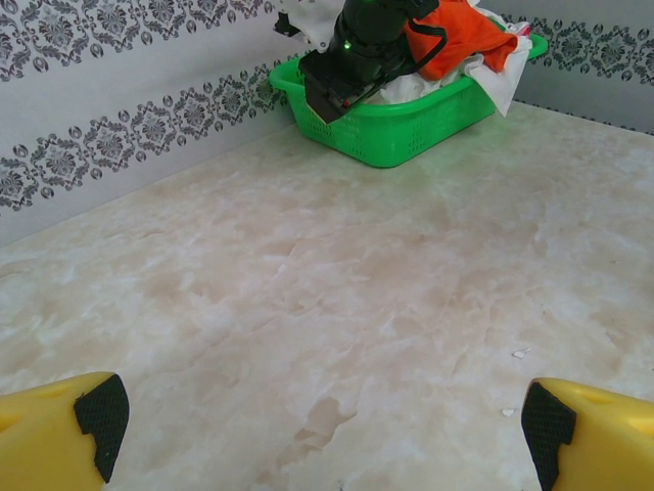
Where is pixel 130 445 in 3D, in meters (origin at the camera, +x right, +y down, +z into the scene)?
(-0.135, 0.139, 0.283)

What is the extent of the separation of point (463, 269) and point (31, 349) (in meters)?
0.40

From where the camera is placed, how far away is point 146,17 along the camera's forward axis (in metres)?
0.47

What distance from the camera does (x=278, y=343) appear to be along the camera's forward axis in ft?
1.11

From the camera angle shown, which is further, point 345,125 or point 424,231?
point 345,125

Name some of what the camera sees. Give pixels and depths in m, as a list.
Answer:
- basket [409, 113]: 0.459 m

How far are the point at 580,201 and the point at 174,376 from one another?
1.495 feet

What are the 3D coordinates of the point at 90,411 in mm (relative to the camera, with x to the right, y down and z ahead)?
(-47, 33, 82)

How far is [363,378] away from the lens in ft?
1.00

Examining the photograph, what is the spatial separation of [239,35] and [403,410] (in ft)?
1.69

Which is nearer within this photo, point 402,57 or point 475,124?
point 402,57

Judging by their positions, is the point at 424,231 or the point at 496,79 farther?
the point at 496,79

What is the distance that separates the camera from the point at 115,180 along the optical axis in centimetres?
53.0

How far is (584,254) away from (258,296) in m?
0.32

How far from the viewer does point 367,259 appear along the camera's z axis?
1.332ft

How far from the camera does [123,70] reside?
479 mm

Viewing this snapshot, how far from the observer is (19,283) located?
1.396 ft

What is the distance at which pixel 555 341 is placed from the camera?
31.4 cm
